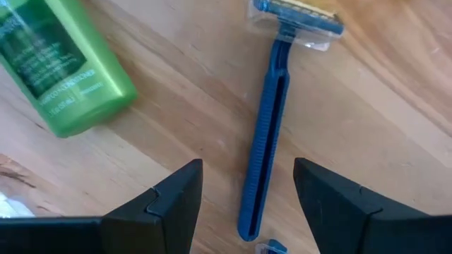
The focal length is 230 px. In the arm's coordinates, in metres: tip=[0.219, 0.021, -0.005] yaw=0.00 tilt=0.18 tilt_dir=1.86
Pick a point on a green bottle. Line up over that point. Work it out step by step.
Green bottle: at (52, 60)
Where the gripper would land: (252, 166)
Error right in the image ≈ -0.074 m
Error up in the image ≈ 0.047 m
Image right, in the arm's axes = (cos(yaw), sin(yaw)) = (cos(0.00), sin(0.00)) = (1.000, 0.000)
Image up, in the arm's axes = (-sin(yaw), cos(yaw)) = (0.000, 1.000)
Move = error right · image right + error up · image up = -0.074 · (1.000, 0.000) + 0.047 · (0.000, 1.000) = (-0.074, 0.047) m
Goal = tip + move = (0.219, 0.021) + (-0.074, 0.047) = (0.145, 0.068) m
Length of the move = √((-0.074)² + 0.047²) = 0.088 m
Lined up before the move (within 0.02 m)? 0.088 ≥ 0.02, so no
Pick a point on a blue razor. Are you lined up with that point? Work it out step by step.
Blue razor: at (267, 141)
Where the gripper would land: (252, 166)
Error right in the image ≈ 0.006 m
Error up in the image ≈ 0.013 m
Image right, in the arm's axes = (cos(yaw), sin(yaw)) = (cos(0.00), sin(0.00)) = (1.000, 0.000)
Image up, in the arm's axes = (-sin(yaw), cos(yaw)) = (0.000, 1.000)
Move = error right · image right + error up · image up = 0.006 · (1.000, 0.000) + 0.013 · (0.000, 1.000) = (0.006, 0.013) m
Goal = tip + move = (0.219, 0.021) + (0.006, 0.013) = (0.225, 0.034) m
Length of the move = √(0.006² + 0.013²) = 0.014 m
Lined up (within 0.02 m)? 0.014 < 0.02, so yes
